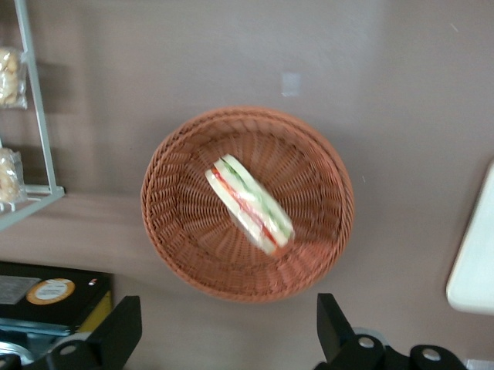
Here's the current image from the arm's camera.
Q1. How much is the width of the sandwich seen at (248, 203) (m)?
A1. Around 0.06 m

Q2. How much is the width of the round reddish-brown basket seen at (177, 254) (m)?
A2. Around 0.29 m

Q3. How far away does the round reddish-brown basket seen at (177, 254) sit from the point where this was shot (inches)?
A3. Around 18 in

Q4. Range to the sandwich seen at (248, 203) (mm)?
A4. Around 375 mm

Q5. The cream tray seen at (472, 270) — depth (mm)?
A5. Around 485 mm

